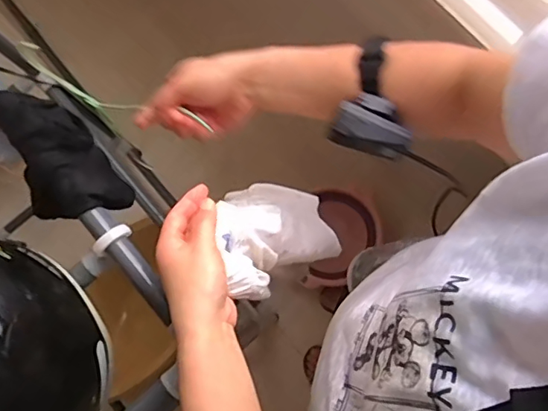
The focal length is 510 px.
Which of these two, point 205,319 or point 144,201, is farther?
point 144,201

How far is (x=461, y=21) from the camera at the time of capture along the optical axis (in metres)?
0.537

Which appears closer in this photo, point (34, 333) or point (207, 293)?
point (207, 293)

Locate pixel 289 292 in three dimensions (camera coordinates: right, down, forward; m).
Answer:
(0.044, 0.245, 1.446)

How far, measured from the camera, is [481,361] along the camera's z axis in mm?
249

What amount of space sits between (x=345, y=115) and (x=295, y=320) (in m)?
1.101

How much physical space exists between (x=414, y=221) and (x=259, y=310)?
505 millimetres

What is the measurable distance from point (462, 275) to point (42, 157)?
423mm

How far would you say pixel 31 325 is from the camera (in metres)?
0.467

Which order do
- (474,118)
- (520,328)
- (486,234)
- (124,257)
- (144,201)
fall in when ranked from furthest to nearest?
(144,201) > (124,257) > (474,118) > (486,234) > (520,328)

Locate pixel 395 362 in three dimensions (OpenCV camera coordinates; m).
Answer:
(0.072, 0.093, 0.300)

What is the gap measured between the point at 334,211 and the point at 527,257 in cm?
132.4

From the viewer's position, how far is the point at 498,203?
11.54 inches

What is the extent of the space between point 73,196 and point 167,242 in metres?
0.134

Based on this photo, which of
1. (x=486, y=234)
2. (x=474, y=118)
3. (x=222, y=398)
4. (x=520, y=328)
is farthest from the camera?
(x=474, y=118)

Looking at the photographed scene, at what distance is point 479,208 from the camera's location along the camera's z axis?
313 mm

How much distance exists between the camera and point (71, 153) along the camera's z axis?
0.528m

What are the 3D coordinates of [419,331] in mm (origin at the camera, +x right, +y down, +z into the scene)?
(82, 71, 286)

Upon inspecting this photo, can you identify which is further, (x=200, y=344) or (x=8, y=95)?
(x=8, y=95)

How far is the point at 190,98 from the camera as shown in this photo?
1.670 ft

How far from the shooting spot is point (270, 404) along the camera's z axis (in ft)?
4.583

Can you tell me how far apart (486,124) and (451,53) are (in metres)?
0.071

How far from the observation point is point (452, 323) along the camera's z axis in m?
0.268
